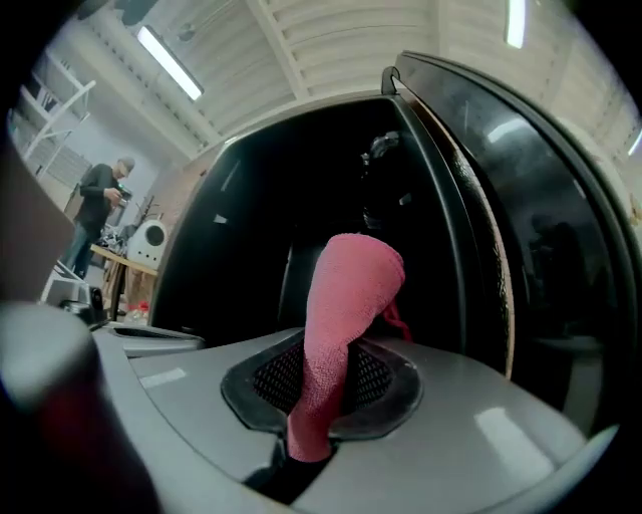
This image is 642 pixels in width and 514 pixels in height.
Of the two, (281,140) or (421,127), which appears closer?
(421,127)

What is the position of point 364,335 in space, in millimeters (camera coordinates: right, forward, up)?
(24, 81, -49)

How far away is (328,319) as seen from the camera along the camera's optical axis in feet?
0.27

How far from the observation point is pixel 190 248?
0.20 metres

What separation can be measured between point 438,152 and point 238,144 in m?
0.34

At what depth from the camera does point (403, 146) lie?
0.15 meters

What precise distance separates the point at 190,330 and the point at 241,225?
220 millimetres

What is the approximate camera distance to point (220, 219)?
249 millimetres

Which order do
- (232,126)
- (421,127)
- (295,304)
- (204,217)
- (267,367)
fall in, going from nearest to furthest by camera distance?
(267,367) → (421,127) → (204,217) → (295,304) → (232,126)

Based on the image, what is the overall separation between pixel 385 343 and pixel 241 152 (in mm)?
383

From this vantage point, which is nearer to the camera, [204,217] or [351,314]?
[351,314]

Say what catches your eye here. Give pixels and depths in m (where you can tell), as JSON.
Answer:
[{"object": "person", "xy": [94, 216]}, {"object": "cloth", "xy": [346, 291], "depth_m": 0.088}]

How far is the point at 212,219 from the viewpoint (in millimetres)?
233

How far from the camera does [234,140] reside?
25.2cm

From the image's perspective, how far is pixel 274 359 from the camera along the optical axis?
6.4 centimetres

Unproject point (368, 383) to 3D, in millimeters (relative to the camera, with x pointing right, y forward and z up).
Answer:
(26, 69, -75)

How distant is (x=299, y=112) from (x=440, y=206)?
0.858ft

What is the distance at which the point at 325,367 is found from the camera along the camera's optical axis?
0.253ft
